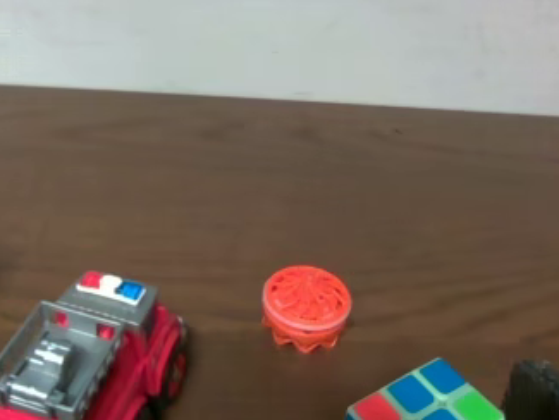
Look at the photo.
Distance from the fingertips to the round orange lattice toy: 9 in.
